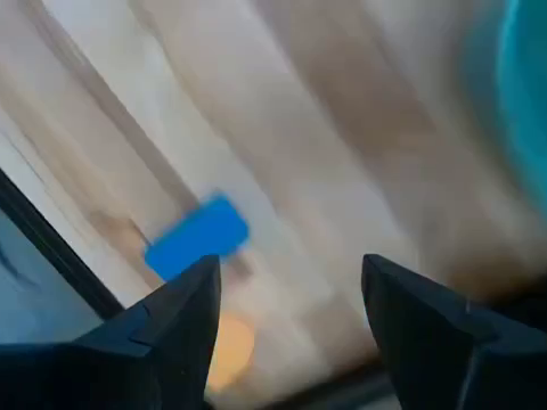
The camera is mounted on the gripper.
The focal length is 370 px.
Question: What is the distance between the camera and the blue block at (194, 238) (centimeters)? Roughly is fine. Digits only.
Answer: 21

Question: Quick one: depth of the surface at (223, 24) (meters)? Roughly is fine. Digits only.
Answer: 0.18

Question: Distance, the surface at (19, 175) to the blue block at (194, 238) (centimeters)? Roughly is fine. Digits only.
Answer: 12

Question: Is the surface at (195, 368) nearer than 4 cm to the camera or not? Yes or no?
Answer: No.

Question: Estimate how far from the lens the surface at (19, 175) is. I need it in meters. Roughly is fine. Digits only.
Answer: 0.22

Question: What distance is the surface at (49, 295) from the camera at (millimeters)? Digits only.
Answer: 253

